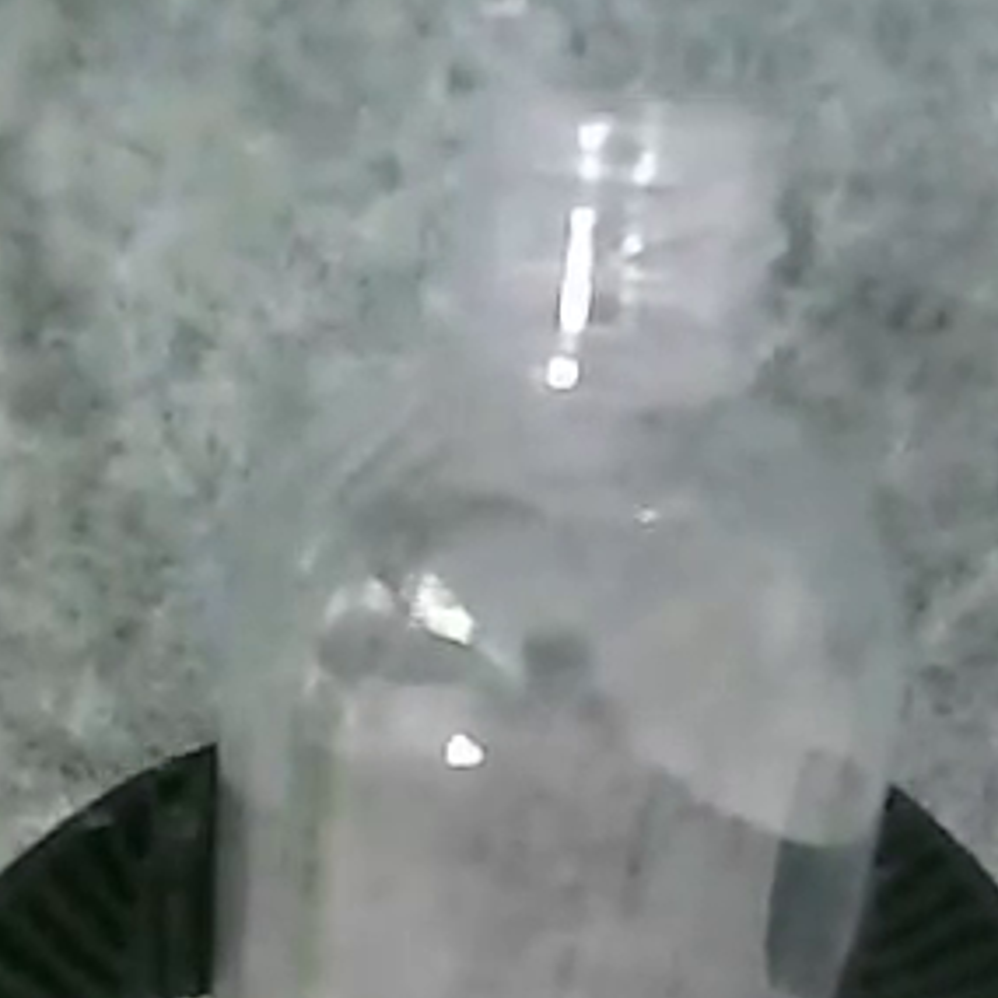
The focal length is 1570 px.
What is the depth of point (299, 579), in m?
0.127
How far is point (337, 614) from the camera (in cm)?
12.4
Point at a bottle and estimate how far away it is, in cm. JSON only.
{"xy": [562, 660], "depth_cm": 12.3}
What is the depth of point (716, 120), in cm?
11.7
